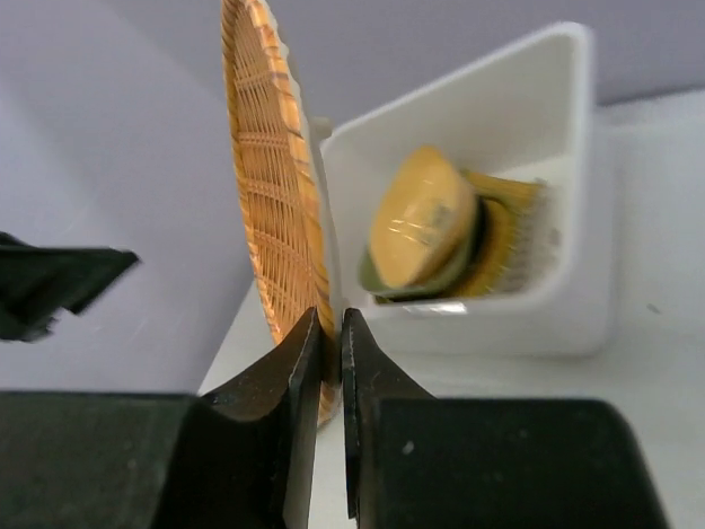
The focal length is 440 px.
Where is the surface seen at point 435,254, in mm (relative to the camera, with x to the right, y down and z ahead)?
(82, -10, 433)

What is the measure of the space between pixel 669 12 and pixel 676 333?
0.960ft

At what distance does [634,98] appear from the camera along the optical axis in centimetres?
49.5

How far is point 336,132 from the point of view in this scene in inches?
22.86

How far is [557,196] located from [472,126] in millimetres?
124

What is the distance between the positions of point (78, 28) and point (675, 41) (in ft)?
2.788

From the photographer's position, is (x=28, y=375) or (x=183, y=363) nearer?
(x=28, y=375)

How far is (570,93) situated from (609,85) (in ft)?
0.393

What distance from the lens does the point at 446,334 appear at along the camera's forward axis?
413 mm

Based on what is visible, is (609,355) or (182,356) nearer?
(609,355)

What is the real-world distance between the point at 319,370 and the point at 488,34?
49.7 centimetres

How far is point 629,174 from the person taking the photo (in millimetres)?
451

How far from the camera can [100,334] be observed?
0.782 m

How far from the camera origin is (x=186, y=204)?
864mm

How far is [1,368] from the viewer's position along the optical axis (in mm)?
696

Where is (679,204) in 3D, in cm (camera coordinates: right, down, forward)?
(30.2, -5.5, 40.3)

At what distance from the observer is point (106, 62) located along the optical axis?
76.4cm

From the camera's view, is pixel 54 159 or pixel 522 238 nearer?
pixel 522 238

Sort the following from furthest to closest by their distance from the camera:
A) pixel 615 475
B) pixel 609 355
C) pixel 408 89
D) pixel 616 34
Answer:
pixel 408 89
pixel 616 34
pixel 609 355
pixel 615 475

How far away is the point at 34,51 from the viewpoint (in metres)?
0.701

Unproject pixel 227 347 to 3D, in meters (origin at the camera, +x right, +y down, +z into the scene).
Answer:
(-0.244, 0.162, 0.857)

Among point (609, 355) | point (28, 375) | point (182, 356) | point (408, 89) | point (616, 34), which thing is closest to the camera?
point (609, 355)

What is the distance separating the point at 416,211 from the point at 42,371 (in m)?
0.684
